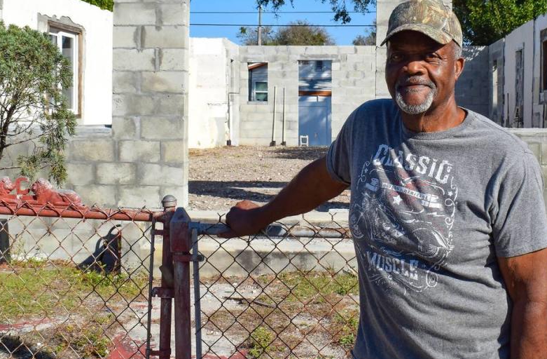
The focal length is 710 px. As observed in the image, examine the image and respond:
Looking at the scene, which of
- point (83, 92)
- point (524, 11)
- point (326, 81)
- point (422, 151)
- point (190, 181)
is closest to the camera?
point (422, 151)

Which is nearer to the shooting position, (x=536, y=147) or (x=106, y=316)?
(x=106, y=316)

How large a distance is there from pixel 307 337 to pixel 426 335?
3.38 metres

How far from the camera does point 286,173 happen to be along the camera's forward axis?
1544 centimetres

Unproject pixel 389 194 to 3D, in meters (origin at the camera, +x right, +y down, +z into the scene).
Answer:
(0.33, 0.04, 2.00)

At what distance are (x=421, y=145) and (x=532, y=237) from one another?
15.3 inches

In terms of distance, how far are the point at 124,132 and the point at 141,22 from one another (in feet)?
3.95

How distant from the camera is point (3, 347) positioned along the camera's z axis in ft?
16.1

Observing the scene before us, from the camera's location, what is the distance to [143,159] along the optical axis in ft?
25.4

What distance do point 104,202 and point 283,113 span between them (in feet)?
63.8

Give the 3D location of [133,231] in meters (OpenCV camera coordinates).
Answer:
(-1.42, 0.52, 7.22)

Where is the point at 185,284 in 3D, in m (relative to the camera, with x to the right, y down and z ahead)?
(-0.33, 0.40, 2.71)

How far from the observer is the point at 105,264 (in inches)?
291

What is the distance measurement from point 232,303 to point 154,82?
2731mm

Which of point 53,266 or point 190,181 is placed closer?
point 53,266

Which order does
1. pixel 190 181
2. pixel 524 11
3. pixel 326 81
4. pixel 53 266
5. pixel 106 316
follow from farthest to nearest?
pixel 326 81 > pixel 524 11 > pixel 190 181 > pixel 53 266 > pixel 106 316

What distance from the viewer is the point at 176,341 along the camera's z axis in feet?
8.86

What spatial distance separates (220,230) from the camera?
8.89 ft

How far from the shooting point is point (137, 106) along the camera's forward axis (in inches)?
304

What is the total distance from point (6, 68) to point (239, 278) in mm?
2959

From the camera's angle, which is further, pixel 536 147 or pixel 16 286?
pixel 536 147

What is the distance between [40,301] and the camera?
610 centimetres

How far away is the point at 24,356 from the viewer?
471 cm
